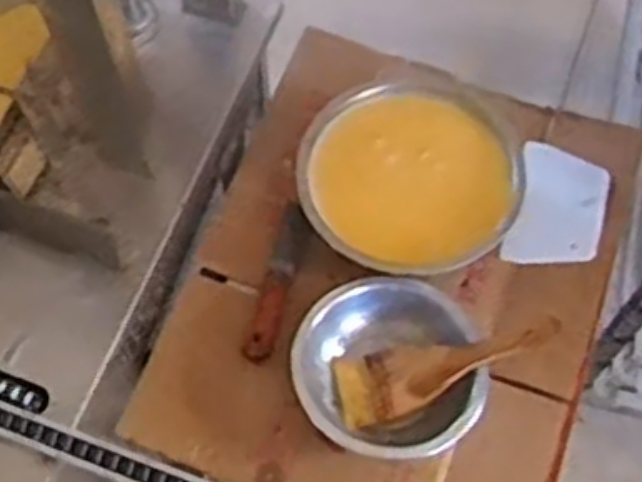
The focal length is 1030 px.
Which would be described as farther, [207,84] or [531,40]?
[531,40]

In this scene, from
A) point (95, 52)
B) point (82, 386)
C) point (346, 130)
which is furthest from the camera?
point (346, 130)

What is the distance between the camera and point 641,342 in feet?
4.190

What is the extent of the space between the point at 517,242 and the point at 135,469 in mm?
490

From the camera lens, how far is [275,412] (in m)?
1.040

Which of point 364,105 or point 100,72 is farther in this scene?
point 364,105

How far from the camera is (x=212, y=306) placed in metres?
1.092

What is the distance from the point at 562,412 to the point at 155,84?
53.9cm

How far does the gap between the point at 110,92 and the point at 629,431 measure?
982 millimetres

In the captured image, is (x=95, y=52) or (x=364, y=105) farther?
(x=364, y=105)

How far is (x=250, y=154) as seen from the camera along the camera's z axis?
3.914 ft

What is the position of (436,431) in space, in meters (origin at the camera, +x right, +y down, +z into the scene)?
(0.113, 0.187, 1.016)

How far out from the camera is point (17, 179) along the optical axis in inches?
38.52

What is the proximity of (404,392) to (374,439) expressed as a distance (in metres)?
0.055

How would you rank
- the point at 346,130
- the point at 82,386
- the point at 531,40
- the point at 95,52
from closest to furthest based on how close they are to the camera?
the point at 95,52 < the point at 82,386 < the point at 346,130 < the point at 531,40

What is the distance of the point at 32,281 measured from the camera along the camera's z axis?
0.986 m

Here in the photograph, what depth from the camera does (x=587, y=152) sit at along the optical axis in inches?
47.14

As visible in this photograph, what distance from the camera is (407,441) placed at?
3.335ft

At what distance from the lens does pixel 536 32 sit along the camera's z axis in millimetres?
2041

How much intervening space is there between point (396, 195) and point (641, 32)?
845 mm

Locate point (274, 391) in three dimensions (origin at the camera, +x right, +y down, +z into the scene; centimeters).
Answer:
(-4.8, 15.4, 104.9)

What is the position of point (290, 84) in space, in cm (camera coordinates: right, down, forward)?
(-3.7, -18.8, 124.4)

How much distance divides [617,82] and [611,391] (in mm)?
589
